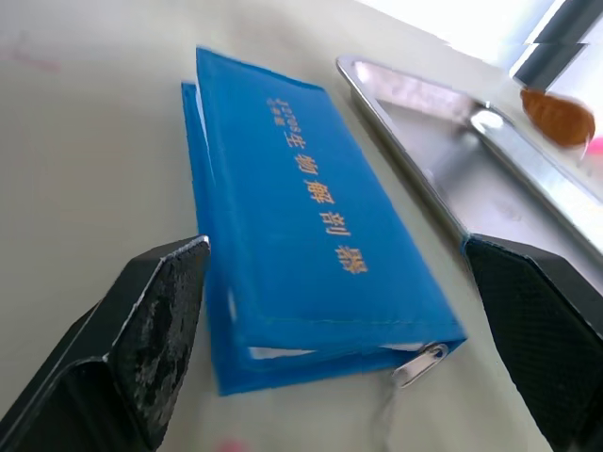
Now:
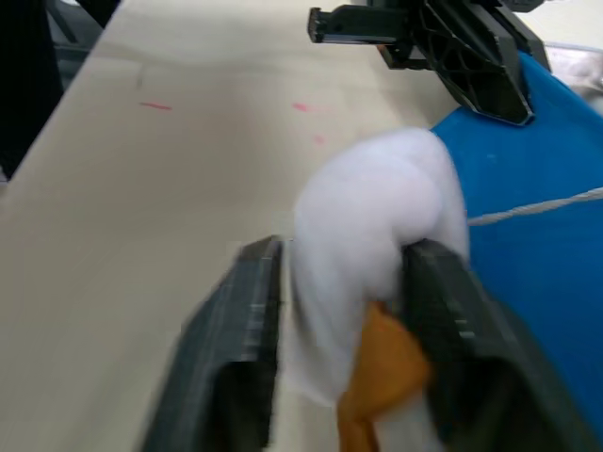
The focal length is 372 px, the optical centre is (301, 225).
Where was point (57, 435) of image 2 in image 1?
out of view
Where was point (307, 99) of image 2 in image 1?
hidden
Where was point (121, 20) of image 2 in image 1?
out of view
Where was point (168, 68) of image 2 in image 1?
[50, 33]
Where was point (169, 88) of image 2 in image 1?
[50, 53]
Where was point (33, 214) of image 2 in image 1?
out of view
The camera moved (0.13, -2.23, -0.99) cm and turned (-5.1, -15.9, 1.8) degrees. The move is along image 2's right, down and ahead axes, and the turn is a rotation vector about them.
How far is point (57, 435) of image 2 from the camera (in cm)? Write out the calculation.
Same point in image 1: out of view, so can't triangulate
Depth by eye ≈ 10.3 cm
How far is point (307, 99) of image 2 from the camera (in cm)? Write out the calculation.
Same point in image 1: hidden, so can't triangulate
Depth by eye ≈ 23.9 cm
